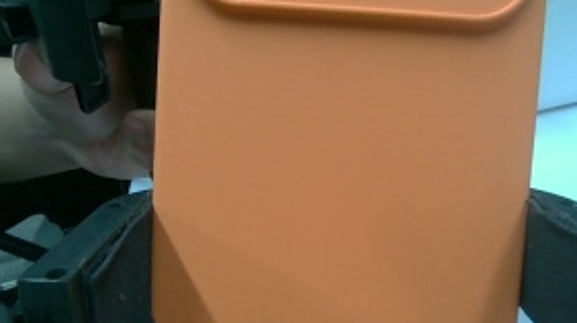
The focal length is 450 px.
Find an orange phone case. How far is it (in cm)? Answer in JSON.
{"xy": [348, 82], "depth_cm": 7.5}
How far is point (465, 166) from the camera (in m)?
0.075
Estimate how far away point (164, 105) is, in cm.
7.8
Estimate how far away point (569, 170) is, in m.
0.272
